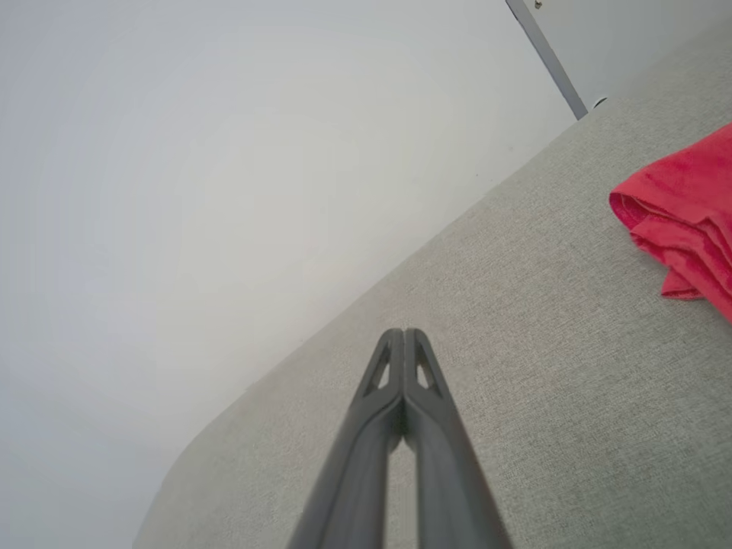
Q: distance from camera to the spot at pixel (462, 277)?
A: Close to 0.345 m.
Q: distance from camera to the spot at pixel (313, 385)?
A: Close to 0.411 m.
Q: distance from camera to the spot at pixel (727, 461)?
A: Close to 0.125 m.
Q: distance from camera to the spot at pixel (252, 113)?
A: Close to 0.584 m.
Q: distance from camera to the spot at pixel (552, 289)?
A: Close to 0.247 m.
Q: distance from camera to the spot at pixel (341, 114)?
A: Close to 0.582 m.
